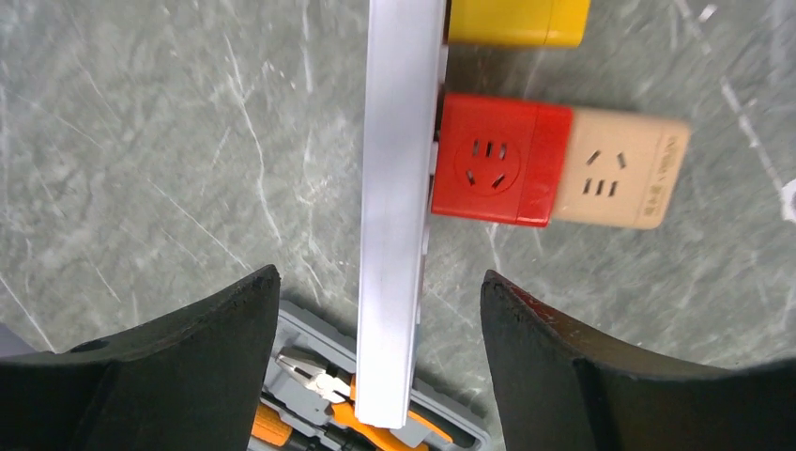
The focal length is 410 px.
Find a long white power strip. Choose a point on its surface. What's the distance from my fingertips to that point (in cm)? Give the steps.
Where the fingertips would meet: pixel (380, 275), depth ≈ 14.9 cm
Long white power strip: pixel (407, 21), depth ≈ 16.0 cm
Ahead = object depth − fingertip depth = 16.0 − 14.9 = 1.1 cm
Right of the fingertips ≈ 1.0 cm
Down from the fingertips ≈ -9.9 cm
Distance = √(ahead² + right² + down²) = √(1.1² + 1.0² + (-9.9)²) = 10.0 cm
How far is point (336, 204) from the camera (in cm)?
27.1
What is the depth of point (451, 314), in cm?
29.5
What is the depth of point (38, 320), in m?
0.32
